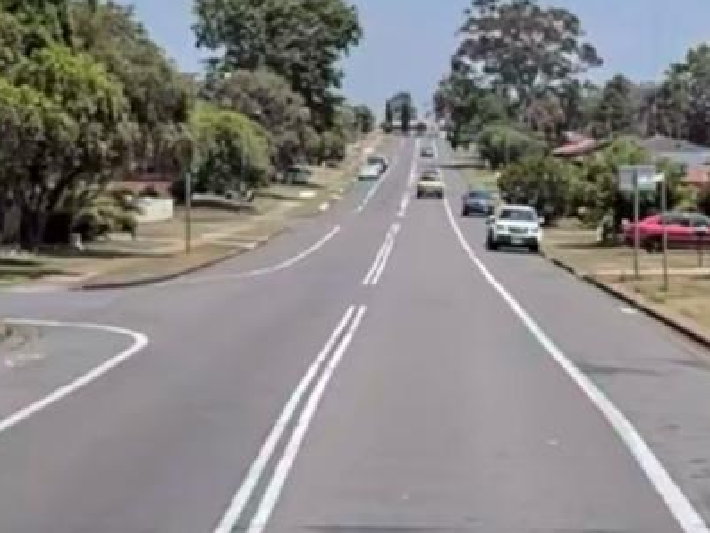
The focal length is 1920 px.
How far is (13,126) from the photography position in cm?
4524

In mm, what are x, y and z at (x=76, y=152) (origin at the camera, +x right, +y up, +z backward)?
(-7499, 3050, -51757)

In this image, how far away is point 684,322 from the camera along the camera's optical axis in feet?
107

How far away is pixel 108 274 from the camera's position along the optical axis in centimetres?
4952

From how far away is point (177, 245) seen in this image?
2805 inches

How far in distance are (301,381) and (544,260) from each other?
43200 mm

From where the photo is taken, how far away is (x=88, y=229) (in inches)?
2803

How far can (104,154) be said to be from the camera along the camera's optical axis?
2143 inches

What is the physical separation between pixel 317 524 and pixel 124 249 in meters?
56.1

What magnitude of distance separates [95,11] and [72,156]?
9.86 meters

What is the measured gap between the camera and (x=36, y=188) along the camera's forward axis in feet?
195

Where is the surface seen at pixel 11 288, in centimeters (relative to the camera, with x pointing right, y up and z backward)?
(-781, -51, -4372)

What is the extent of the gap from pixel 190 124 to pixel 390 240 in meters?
9.39

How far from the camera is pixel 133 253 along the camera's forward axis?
6469cm

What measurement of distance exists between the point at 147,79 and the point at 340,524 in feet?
174

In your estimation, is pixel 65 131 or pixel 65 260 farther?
pixel 65 260

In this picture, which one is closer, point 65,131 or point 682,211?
point 65,131

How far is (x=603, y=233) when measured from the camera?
252 ft

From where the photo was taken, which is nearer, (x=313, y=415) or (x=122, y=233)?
(x=313, y=415)

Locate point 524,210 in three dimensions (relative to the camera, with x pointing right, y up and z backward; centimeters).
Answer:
(653, 217, -7360)

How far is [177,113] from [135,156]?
6.89m

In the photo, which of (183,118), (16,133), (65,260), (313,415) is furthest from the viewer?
(183,118)

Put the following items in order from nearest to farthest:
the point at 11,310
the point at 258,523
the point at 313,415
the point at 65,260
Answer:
the point at 258,523
the point at 313,415
the point at 11,310
the point at 65,260
